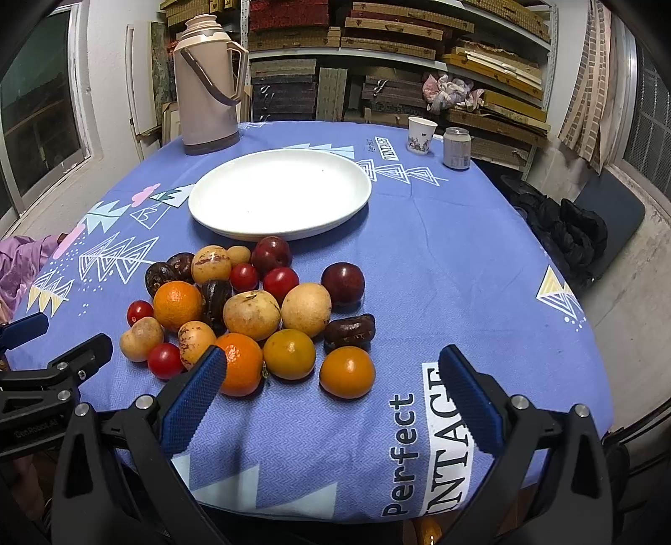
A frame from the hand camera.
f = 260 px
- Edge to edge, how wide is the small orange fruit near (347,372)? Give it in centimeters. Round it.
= 4
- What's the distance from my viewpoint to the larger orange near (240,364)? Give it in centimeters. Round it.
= 15
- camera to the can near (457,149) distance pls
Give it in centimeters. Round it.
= 47
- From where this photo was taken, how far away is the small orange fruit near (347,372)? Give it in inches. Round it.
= 6
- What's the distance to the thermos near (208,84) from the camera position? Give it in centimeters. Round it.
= 41
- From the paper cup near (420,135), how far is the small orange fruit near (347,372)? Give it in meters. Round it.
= 0.58
